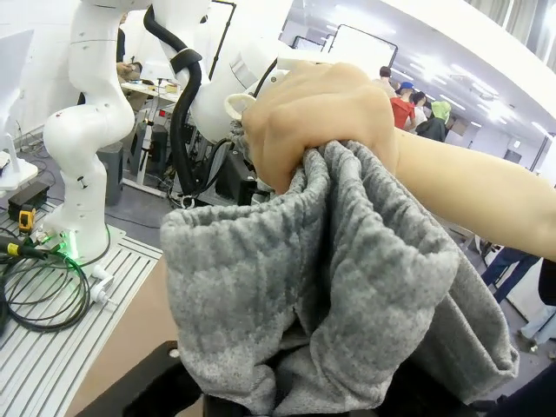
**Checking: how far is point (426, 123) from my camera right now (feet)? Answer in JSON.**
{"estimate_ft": 11.6}

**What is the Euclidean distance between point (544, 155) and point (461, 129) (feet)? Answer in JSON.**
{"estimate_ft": 5.2}

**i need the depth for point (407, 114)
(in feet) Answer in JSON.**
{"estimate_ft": 11.4}

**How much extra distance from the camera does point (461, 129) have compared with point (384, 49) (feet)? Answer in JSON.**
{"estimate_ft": 2.2}

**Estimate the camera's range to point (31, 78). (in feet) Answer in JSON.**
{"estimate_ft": 6.8}

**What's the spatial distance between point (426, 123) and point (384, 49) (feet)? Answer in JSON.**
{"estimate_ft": 4.1}

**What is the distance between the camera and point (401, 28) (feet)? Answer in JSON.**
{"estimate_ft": 11.6}

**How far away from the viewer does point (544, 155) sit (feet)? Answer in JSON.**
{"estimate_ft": 10.3}

